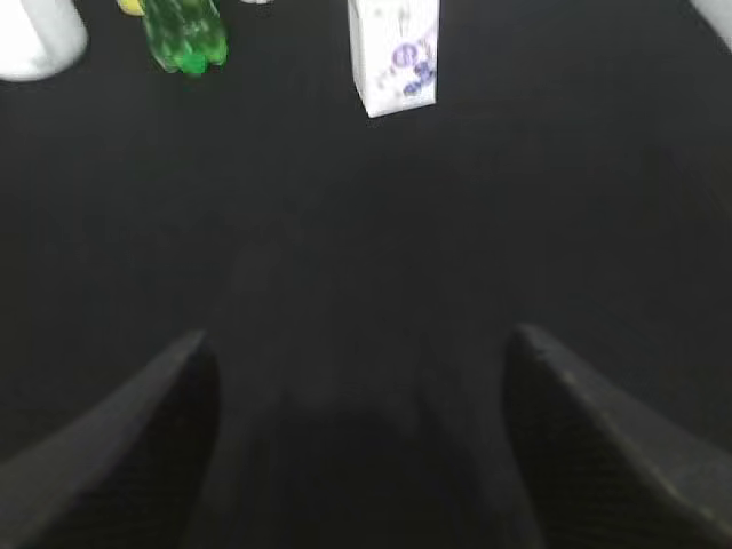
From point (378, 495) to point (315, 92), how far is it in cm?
26.9

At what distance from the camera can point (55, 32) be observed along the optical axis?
0.41 m

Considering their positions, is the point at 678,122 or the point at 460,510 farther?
the point at 678,122

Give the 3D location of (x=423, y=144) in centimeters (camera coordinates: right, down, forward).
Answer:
(3.5, -7.0, 35.8)

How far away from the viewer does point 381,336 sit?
0.928 feet

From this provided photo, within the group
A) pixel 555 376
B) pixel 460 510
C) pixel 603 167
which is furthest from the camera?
pixel 603 167

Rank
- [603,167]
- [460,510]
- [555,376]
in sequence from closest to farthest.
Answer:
[555,376] → [460,510] → [603,167]

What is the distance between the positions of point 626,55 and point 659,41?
3.0cm

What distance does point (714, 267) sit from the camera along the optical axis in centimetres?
29.4

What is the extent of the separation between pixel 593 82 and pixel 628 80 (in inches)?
0.91

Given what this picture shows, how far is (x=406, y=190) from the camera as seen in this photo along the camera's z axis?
33.7cm

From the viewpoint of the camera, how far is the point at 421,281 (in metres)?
0.30

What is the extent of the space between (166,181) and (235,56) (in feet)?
0.42

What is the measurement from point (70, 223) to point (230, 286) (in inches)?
4.48

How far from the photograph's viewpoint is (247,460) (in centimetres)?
25.2

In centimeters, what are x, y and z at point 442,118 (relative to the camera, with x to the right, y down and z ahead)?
(4.9, -8.9, 37.1)

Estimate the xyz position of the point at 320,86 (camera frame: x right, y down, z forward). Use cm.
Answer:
(-3.4, -11.8, 39.8)

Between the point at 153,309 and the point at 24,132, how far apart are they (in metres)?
0.19

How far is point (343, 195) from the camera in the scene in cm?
33.8

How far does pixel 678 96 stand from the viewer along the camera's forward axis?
36.9 centimetres

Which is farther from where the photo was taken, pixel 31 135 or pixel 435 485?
pixel 31 135

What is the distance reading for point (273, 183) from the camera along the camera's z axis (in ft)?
1.14
